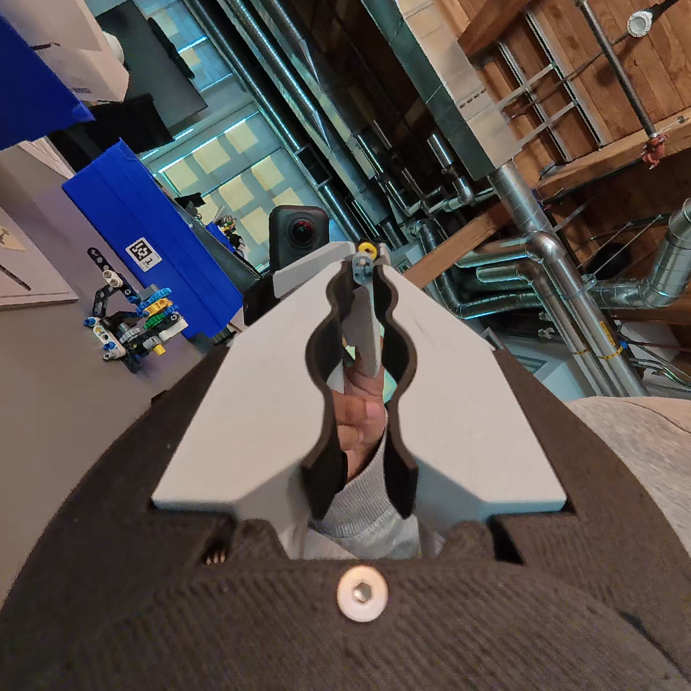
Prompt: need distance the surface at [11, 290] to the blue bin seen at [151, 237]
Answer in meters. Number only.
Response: 0.358

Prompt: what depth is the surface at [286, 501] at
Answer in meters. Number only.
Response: 0.071

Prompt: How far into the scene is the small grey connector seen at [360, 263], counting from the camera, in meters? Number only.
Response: 0.142

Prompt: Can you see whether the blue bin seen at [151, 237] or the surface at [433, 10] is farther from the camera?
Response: surface at [433, 10]

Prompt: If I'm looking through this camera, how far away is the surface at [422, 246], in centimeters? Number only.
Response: 458.9

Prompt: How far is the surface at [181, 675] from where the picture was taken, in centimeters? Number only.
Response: 4.8

